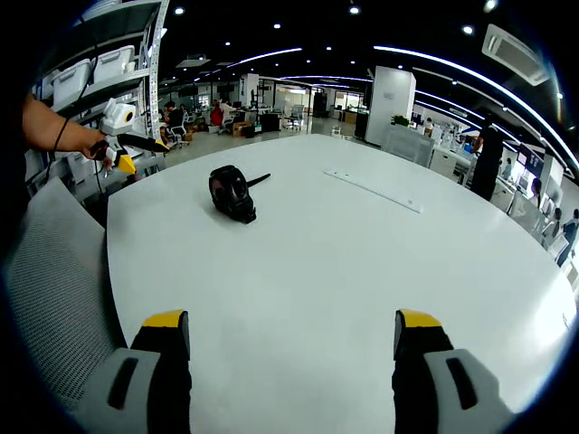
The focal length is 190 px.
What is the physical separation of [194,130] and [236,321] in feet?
20.61

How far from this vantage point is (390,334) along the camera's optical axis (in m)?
0.17

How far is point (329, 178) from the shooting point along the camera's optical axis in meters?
0.52

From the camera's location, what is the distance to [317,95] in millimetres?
5128

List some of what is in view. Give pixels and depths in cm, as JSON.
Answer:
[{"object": "tape measure", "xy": [232, 193], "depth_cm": 30.4}]

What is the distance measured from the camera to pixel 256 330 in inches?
7.04

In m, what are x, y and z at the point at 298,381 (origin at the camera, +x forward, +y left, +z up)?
(0.136, -0.006, -0.147)

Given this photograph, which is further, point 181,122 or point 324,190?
point 181,122

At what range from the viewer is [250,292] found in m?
0.22

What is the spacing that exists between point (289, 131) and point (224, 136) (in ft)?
5.73

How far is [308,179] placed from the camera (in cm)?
49.8

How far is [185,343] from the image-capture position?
0.06m

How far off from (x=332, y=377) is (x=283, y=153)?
699 millimetres

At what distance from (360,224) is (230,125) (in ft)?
17.26

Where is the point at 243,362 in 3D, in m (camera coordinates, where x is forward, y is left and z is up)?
(0.148, 0.048, -0.135)

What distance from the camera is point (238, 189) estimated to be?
1.005ft

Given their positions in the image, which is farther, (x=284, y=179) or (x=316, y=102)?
(x=316, y=102)
